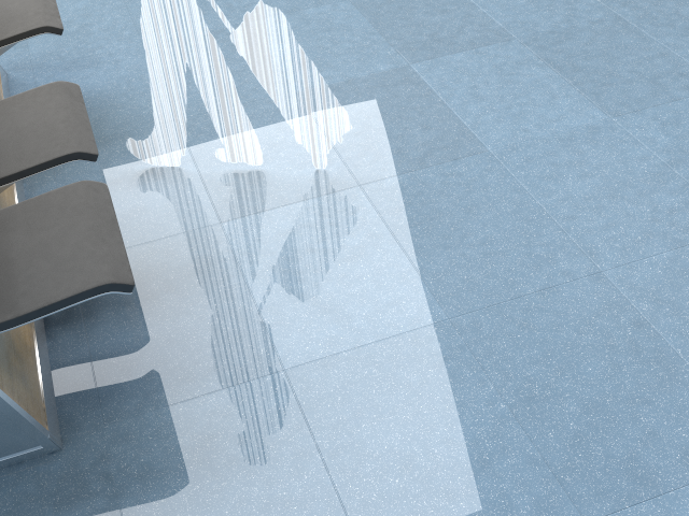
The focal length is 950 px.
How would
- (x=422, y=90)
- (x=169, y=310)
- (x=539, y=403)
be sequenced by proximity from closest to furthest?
(x=539, y=403) → (x=169, y=310) → (x=422, y=90)

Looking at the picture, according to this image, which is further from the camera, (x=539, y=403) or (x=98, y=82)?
(x=98, y=82)

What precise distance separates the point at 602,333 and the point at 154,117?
1698 mm

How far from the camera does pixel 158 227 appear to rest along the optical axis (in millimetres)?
3173

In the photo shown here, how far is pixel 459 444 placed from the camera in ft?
7.75

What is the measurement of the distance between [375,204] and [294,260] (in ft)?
1.23

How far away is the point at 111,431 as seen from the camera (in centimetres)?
249

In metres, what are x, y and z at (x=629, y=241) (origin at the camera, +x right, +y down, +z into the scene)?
(0.87, -0.05, 2.92)

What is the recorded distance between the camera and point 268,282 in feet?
9.53

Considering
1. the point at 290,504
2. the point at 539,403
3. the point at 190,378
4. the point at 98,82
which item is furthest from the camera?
the point at 98,82

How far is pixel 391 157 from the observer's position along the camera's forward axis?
11.1 feet

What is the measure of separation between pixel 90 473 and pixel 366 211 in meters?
1.25

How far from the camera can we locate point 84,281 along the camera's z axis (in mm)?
2327

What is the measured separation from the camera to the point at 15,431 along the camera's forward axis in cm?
237

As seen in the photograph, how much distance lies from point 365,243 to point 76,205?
0.91 meters

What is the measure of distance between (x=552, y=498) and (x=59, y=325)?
150cm

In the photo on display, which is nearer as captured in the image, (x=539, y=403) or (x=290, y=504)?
(x=290, y=504)

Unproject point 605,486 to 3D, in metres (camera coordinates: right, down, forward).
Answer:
(0.61, 0.53, 2.23)

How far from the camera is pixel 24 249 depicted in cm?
248

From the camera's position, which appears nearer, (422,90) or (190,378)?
(190,378)

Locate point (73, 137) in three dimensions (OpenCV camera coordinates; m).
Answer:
(-0.82, -0.37, 2.87)

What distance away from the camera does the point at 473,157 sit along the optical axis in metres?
3.35

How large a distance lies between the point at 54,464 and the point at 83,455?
0.07 meters
